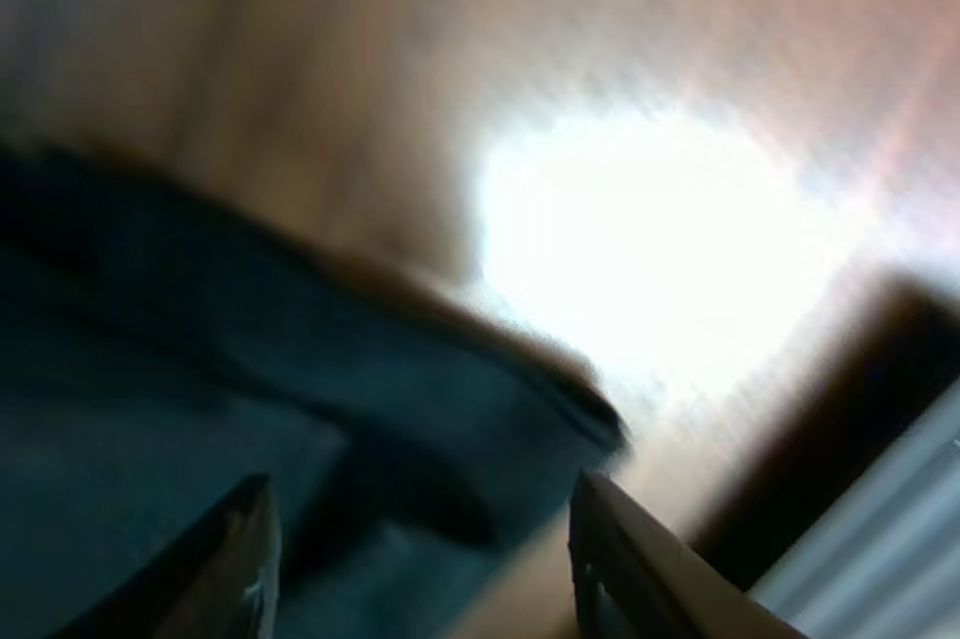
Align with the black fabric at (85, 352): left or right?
left
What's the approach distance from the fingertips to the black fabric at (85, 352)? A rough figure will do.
~3 cm
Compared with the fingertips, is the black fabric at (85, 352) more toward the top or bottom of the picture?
top
